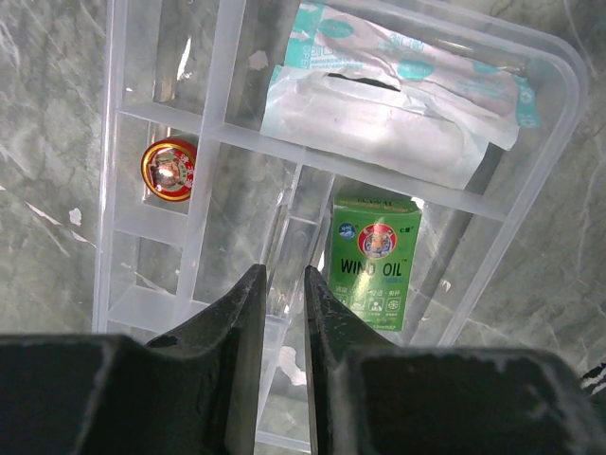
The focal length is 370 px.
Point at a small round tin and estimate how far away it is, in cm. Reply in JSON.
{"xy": [169, 160], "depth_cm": 15.1}
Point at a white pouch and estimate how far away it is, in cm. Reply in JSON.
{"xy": [358, 120], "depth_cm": 13.4}
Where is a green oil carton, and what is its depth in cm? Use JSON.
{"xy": [375, 231], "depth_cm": 14.3}
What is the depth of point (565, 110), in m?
0.14
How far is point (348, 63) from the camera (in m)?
0.12
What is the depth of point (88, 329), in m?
0.20
